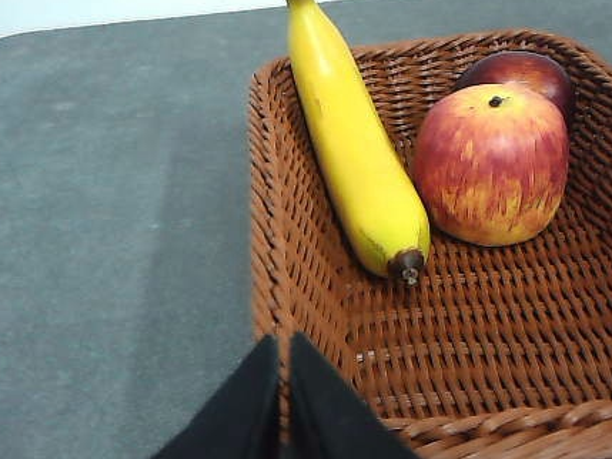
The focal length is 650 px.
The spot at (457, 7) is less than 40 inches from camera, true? Yes.
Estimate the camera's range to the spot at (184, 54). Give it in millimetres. 600 millimetres from the camera.
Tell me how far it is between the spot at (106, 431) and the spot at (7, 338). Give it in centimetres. That's roughly 8.1 centimetres.
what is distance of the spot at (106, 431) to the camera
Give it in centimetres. It's about 25.8 centimetres away.
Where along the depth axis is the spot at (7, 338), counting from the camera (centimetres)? Around 30.4 centimetres.
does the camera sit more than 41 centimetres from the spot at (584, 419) No.
